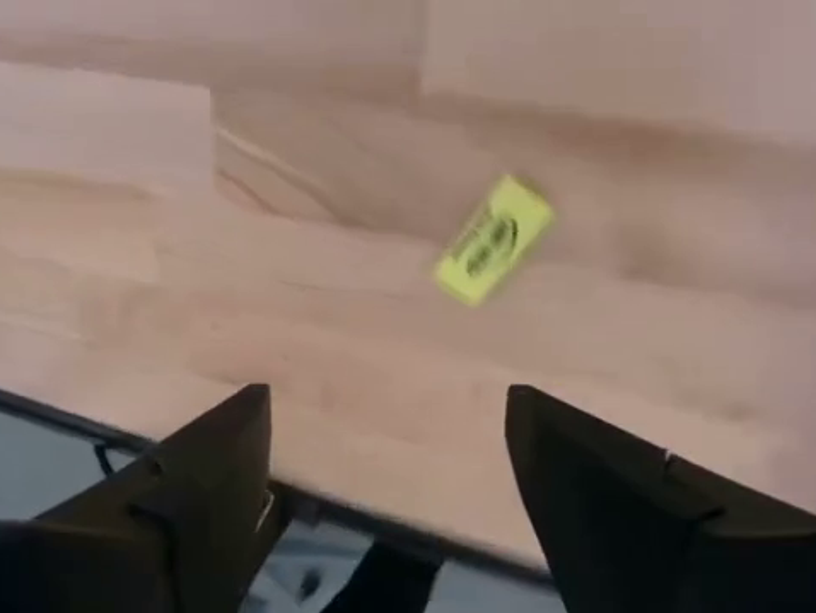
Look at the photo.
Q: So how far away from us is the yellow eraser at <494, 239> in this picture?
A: 19.4 centimeters
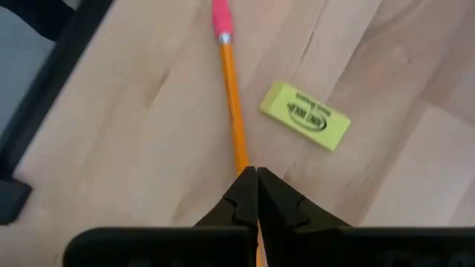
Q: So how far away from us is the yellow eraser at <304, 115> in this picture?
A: 13.8 centimeters
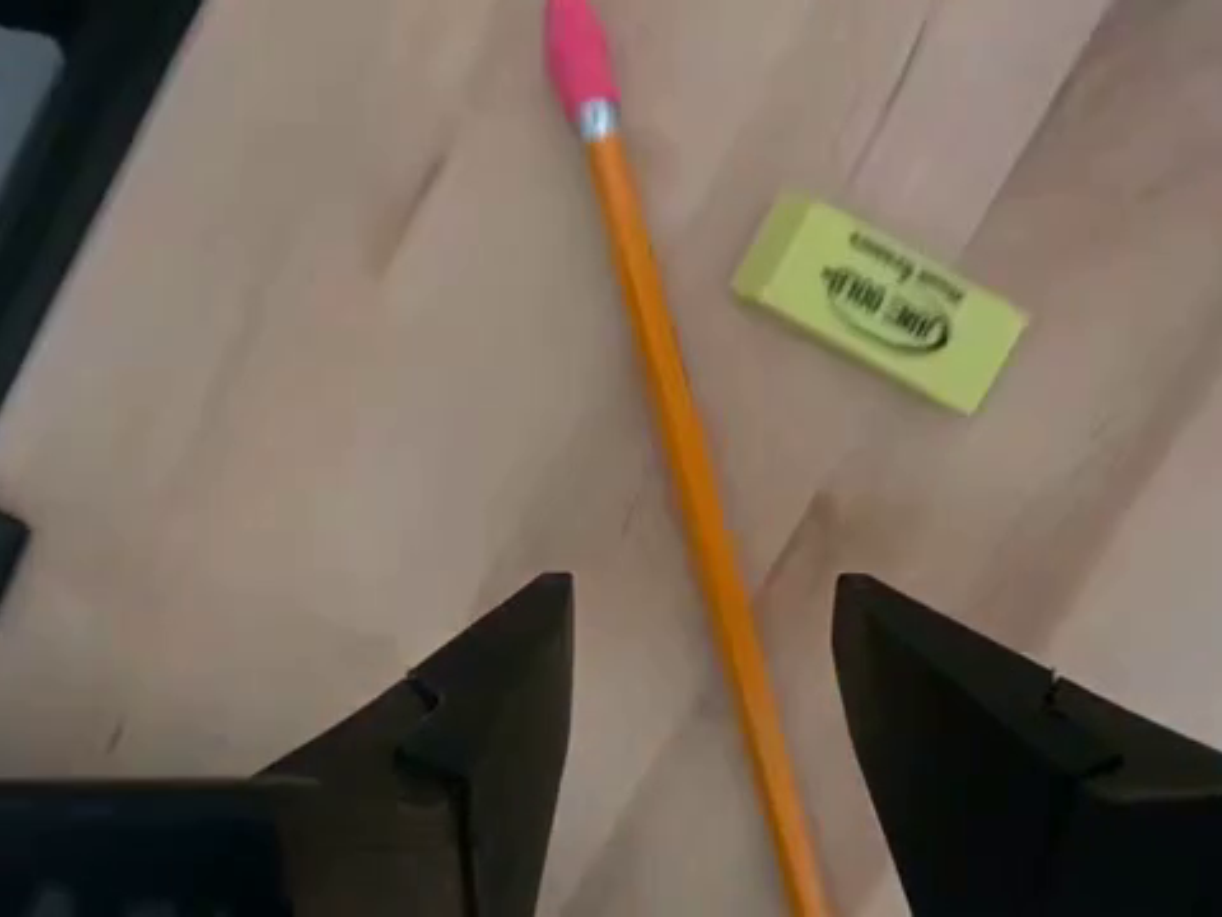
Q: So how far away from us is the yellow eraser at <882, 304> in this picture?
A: 14.7 centimeters
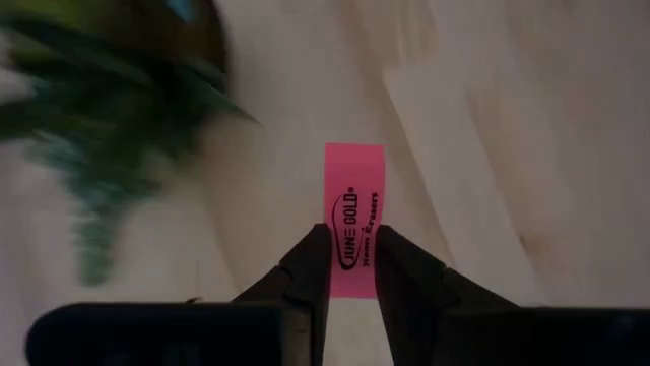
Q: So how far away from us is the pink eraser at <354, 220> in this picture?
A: 10.5 centimeters
